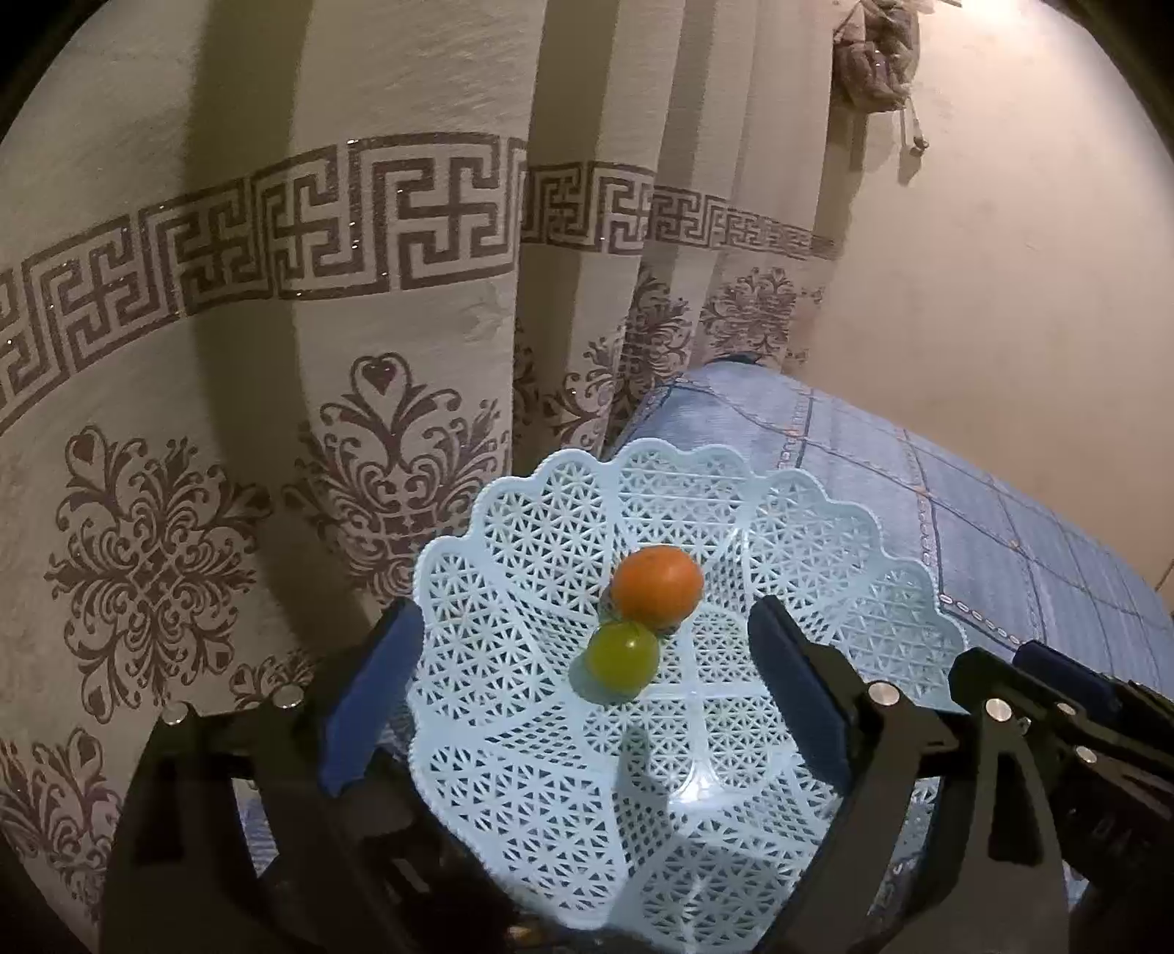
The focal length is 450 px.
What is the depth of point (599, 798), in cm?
13.2
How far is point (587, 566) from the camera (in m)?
0.209
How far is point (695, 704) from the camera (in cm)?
16.8
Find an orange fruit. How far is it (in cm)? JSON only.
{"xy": [658, 584], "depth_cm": 18.3}
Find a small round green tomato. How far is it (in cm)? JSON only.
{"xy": [621, 660], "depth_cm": 15.7}
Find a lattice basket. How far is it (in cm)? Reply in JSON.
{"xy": [670, 816], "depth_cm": 12.9}
